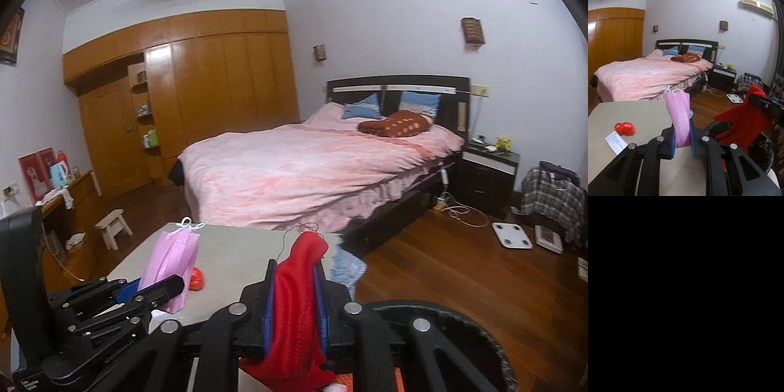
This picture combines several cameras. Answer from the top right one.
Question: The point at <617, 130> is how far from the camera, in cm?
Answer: 25.7 centimetres

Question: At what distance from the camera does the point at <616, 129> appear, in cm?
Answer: 25.8 centimetres

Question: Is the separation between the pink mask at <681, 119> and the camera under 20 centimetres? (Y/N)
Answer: Y

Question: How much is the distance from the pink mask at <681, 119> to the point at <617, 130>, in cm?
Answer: 30.9 centimetres

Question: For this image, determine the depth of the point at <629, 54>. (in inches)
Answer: 104.3 inches

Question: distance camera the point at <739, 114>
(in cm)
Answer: 15.1 centimetres

